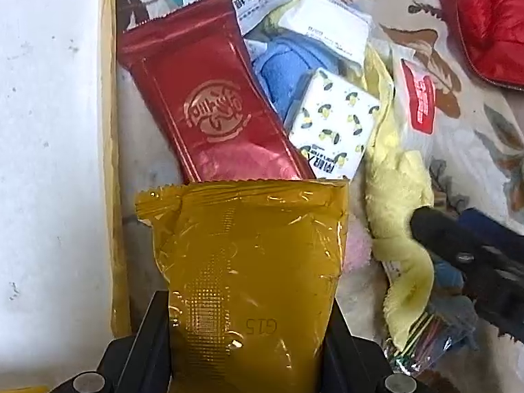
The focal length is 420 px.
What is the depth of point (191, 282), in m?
0.106
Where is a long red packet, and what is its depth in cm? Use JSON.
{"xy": [187, 60], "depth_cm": 24.8}
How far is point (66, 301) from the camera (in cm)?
19.4
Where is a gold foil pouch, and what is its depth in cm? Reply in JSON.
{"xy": [248, 258], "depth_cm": 10.6}
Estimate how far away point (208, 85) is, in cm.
24.2
